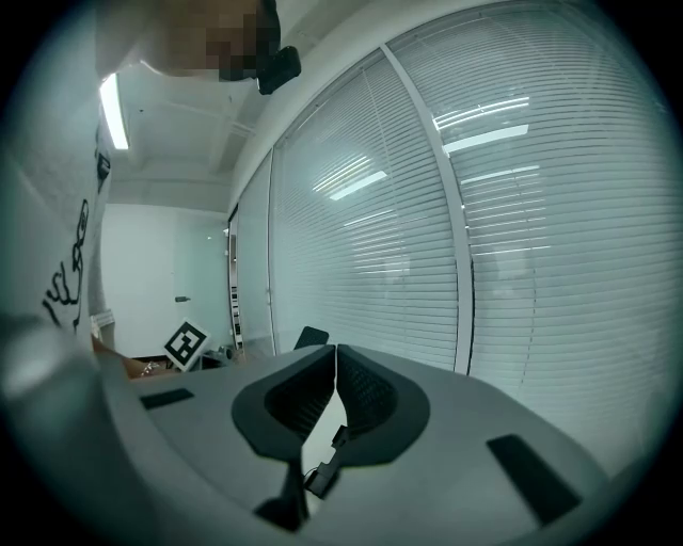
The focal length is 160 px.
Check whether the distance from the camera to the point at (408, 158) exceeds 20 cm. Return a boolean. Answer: true
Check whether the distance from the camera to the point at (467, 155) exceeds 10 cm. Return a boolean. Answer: true
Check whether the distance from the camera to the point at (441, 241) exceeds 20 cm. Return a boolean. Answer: true
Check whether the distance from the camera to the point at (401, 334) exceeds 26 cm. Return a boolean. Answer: true
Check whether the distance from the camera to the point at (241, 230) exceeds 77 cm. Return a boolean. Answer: true
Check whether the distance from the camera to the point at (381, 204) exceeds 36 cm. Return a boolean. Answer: true
